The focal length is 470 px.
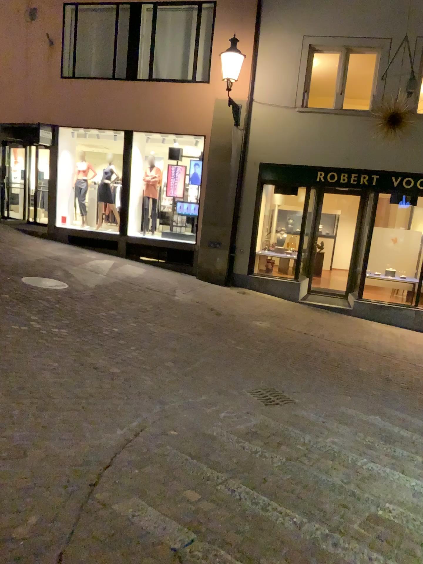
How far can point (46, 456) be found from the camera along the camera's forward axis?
2721mm

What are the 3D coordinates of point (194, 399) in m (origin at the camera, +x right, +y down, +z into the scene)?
(-0.15, 1.12, 4.27)

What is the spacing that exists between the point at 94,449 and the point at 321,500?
140 cm

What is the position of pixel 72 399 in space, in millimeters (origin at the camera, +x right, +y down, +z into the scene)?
(-1069, 953, 3637)

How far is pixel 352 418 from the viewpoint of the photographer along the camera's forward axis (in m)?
4.53

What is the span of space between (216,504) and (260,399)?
2.19 m

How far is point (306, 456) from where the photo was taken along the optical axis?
341 cm

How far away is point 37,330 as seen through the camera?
4.97 meters

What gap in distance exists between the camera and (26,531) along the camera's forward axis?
2.06m

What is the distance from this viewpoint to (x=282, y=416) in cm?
423

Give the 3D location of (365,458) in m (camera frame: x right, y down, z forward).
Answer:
(1.18, 1.39, 3.58)

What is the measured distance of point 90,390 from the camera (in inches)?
153

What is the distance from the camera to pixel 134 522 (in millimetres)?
2201

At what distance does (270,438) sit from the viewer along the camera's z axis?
3646mm

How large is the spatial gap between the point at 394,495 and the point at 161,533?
65.8 inches
